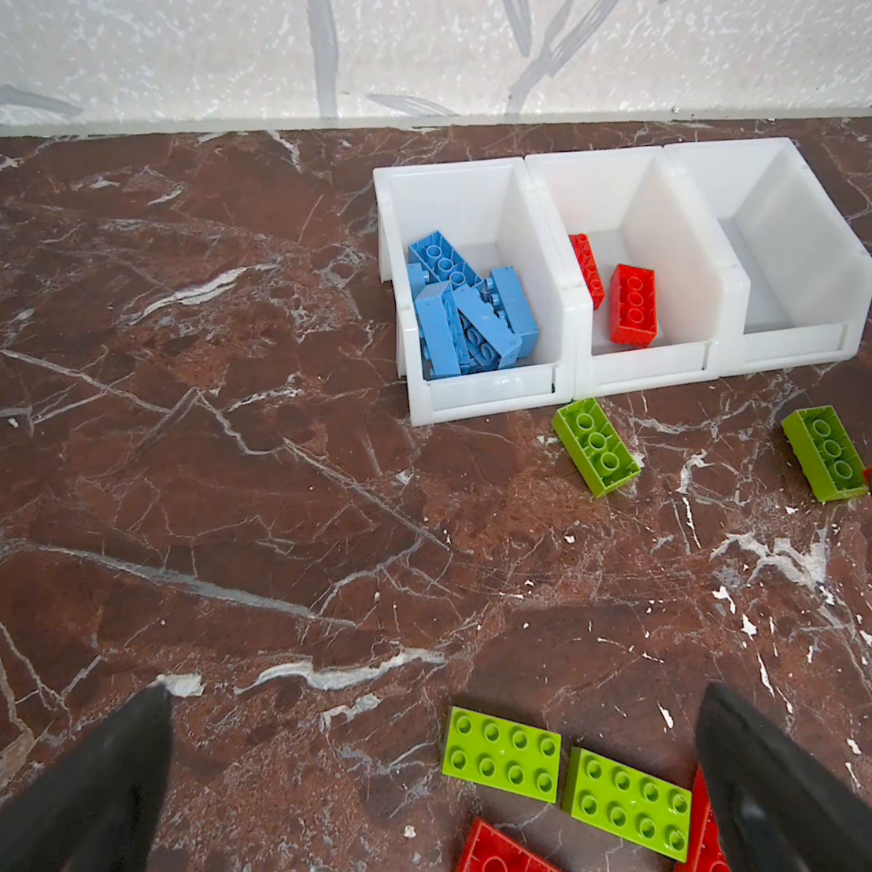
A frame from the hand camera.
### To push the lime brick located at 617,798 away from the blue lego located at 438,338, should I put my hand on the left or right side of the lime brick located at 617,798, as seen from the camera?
left

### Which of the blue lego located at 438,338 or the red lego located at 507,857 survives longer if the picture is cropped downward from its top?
the red lego

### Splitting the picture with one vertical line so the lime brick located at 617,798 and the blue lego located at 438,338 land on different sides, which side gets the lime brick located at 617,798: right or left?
right

